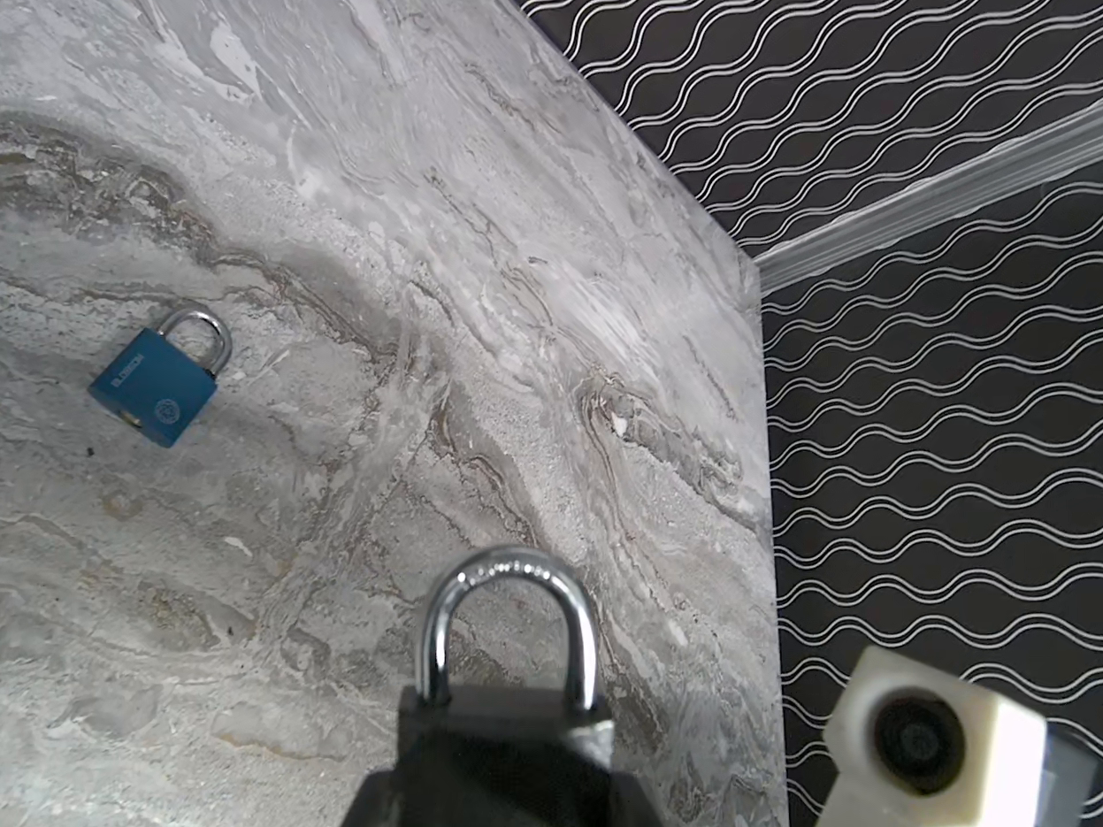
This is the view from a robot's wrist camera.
- Left or right: which way does the blue padlock at x=158, y=385 travel to reach the black padlock at x=503, y=706 in this shot?
- right
- On the screen, to get to the black padlock at x=503, y=706, which vertical direction does the blue padlock at x=158, y=385 need to take?
- down
- When the black padlock at x=503, y=706 is the comparison point, does the blue padlock at x=158, y=385 sit farther from the camera or closer to it?
- farther
